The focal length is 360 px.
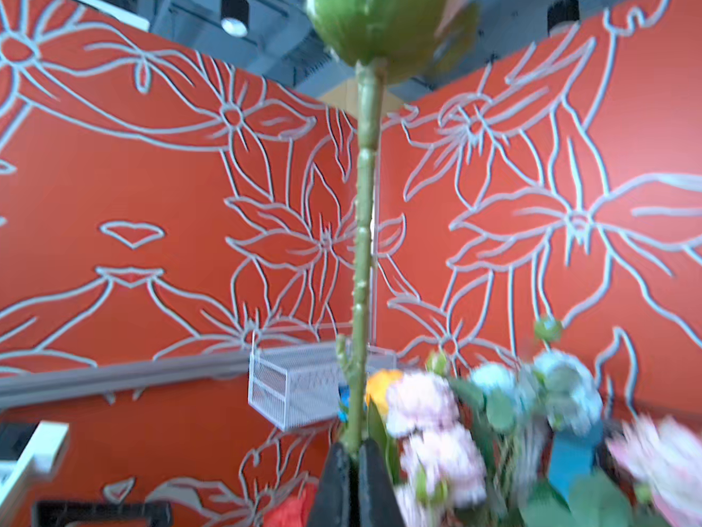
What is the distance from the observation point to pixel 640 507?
226 millimetres

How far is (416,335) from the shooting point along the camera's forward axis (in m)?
0.76

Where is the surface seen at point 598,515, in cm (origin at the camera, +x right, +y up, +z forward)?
(16.7, -15.8, 24.1)

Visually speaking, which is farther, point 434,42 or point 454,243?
point 454,243

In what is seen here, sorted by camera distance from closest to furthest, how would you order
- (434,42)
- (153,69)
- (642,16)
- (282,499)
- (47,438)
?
(434,42)
(47,438)
(642,16)
(153,69)
(282,499)

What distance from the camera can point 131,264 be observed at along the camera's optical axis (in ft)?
1.85

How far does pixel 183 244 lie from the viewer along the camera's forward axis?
611 millimetres

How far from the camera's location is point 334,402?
61.4 centimetres

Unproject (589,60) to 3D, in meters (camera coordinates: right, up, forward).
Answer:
(0.351, 0.280, 0.513)

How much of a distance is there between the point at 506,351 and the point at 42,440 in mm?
596

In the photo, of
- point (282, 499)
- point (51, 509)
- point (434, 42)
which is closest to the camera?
point (434, 42)

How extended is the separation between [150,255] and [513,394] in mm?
555

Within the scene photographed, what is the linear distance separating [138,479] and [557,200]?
773 millimetres

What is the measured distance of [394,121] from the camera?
0.82 metres

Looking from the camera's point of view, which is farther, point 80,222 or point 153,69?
point 153,69

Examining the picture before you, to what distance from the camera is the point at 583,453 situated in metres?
0.43

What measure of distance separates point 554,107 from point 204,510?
0.86 metres

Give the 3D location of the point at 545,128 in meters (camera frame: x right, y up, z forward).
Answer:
(0.310, 0.203, 0.559)

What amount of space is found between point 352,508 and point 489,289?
60.3 cm

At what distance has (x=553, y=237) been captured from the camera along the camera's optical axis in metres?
0.55

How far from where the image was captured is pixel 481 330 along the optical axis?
2.092 feet

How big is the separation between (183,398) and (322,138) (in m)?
0.56
